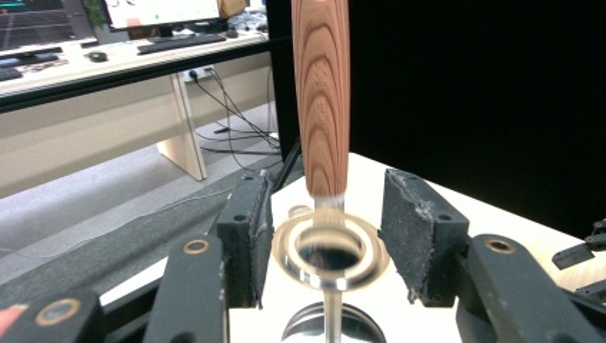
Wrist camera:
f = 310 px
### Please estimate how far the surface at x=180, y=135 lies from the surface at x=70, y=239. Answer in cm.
Straight line: 62.0 cm.

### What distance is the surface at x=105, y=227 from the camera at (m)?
About 1.298 m.

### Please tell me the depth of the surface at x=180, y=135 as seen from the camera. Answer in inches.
Estimated at 58.4 in.

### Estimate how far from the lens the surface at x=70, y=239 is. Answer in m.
The surface at x=70, y=239 sits about 1.244 m away.

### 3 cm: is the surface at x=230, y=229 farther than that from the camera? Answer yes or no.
yes

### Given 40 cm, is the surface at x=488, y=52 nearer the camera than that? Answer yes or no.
no

